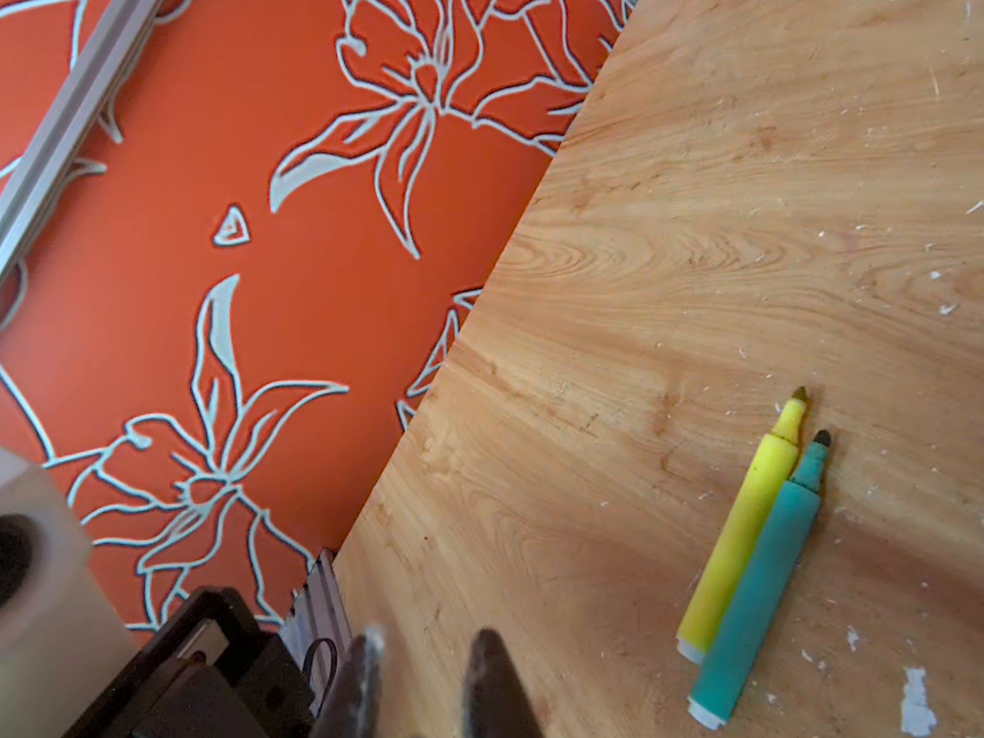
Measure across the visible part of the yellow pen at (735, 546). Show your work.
True size ≈ 12.3 cm
Edge pixels: (686, 657), (805, 391)
Size in pixels = sqrt((805 - 686)^2 + (657 - 391)^2) = 291 px
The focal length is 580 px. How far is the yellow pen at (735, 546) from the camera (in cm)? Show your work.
Depth = focal length * true size / size in pixels = 580 * 12.3 / 291 = 24.5 cm
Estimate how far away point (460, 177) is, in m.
0.67
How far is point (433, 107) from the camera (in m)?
0.65
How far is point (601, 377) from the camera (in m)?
0.40
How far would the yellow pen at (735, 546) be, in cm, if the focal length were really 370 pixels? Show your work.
Depth = focal length * true size / size in pixels = 370 * 12.3 / 291 = 15.6 cm
